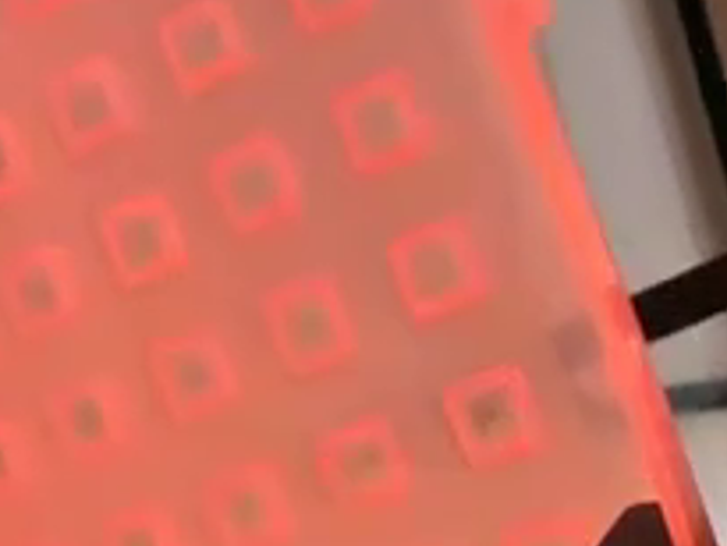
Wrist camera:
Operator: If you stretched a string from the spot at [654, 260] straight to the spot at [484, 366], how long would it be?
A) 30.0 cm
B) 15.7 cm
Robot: A
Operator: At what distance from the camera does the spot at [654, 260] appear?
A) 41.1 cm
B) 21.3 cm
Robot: A
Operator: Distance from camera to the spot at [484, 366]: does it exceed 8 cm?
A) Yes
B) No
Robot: A
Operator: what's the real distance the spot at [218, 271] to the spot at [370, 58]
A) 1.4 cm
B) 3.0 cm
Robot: B
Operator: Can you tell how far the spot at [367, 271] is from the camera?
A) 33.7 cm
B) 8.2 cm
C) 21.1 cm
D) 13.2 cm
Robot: D
